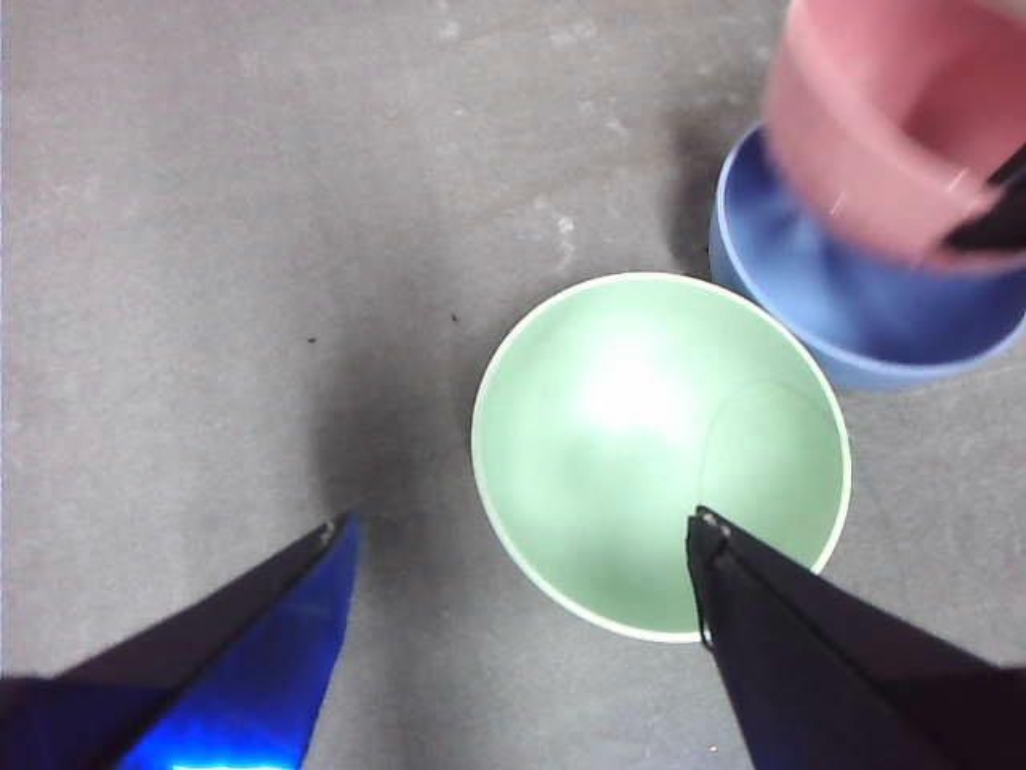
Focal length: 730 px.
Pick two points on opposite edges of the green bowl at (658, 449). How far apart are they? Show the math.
Real size ≈ 14.8 cm
Opposite edges: (501, 539), (813, 361)
Size in the image = √((813 - 501)² + (539 - 361)²) = 359 px
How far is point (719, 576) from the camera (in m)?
0.12
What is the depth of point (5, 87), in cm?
43.7
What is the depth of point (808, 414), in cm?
30.9
